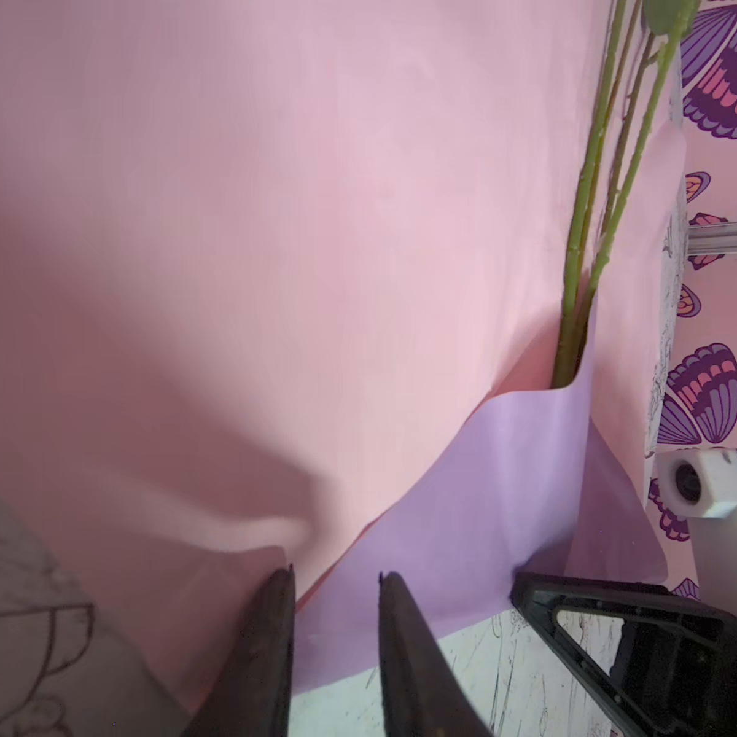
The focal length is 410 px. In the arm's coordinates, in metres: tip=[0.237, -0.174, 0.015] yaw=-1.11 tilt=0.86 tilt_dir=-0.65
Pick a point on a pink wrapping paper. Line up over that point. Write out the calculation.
Pink wrapping paper: pixel (187, 239)
Where the gripper would land: (298, 578)
Gap right in the picture ≈ -0.027 m
Gap up in the picture ≈ 0.072 m
Picture right, in the arm's axes = (cos(yaw), sin(yaw)) = (cos(-1.11), sin(-1.11)) = (0.445, -0.896)
Picture up, in the arm's axes = (-sin(yaw), cos(yaw)) = (0.896, 0.445)
Move = gap right × picture right + gap up × picture up = -0.027 × (0.445, -0.896) + 0.072 × (0.896, 0.445) = (0.052, 0.056) m
Target = tip + move = (0.237, -0.174) + (0.052, 0.056) = (0.289, -0.118) m
Distance to move = √(0.052² + 0.056²) = 0.076 m
Lined up to begin with (within 0.02 m)? 0.076 ≥ 0.02, so no
